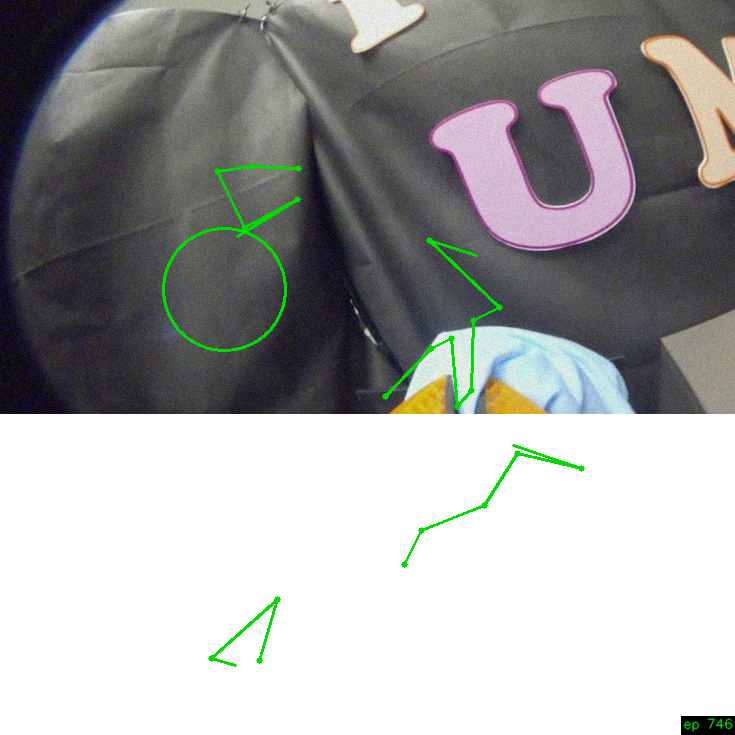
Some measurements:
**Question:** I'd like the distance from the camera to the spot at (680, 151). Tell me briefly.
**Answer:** About 277 mm from the camera.

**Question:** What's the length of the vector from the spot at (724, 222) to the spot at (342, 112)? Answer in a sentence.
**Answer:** It comes to 743 mm.

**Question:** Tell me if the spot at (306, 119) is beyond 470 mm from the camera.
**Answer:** Yes

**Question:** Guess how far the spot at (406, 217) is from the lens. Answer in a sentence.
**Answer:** The camera is 559 mm from the spot at (406, 217).

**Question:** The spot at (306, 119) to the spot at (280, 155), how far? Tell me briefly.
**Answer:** Just about 115 mm.

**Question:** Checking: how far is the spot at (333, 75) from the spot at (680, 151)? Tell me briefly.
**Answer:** Just about 658 mm.

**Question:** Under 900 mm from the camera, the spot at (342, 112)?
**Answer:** Yes

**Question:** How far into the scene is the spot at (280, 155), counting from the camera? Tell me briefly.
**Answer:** 535 mm, roughly.

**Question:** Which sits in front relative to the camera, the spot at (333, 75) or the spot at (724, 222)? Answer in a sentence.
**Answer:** Pretty sure it's the spot at (724, 222).

